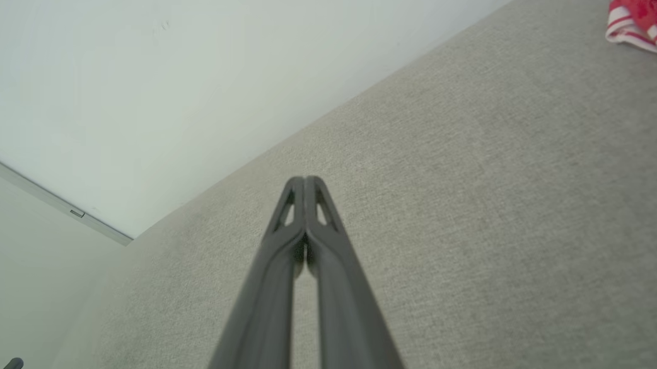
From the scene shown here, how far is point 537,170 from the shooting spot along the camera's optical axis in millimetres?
200

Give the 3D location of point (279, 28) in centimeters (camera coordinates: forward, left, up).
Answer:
(51.3, 8.4, 27.1)

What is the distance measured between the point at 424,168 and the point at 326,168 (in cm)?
11.7

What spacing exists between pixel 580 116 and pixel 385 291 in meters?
0.169

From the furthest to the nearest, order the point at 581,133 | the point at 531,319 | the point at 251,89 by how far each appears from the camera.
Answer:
the point at 251,89 → the point at 581,133 → the point at 531,319

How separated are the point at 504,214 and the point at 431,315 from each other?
7.5 cm

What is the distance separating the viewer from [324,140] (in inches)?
15.47

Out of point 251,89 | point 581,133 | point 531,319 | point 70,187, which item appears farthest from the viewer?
point 70,187

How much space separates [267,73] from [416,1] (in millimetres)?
281

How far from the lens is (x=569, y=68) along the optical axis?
0.234 metres

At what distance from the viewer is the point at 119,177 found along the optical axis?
766 mm

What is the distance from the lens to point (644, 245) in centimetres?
15.0

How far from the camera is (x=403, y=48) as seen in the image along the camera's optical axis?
1.768 ft

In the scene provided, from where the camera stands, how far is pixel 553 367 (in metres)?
0.145

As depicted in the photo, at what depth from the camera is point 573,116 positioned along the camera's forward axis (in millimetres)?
208

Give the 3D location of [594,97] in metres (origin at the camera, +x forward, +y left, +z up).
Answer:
(0.208, -0.174, 0.057)

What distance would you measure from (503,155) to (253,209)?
0.273 meters

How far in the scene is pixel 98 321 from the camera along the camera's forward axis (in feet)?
1.525

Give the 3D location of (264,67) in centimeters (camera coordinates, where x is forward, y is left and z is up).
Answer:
(56.0, 12.0, 22.2)

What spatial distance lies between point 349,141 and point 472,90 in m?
0.131

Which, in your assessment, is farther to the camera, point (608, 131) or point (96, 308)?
point (96, 308)

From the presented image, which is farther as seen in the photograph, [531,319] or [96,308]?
[96,308]

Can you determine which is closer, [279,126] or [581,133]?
[581,133]
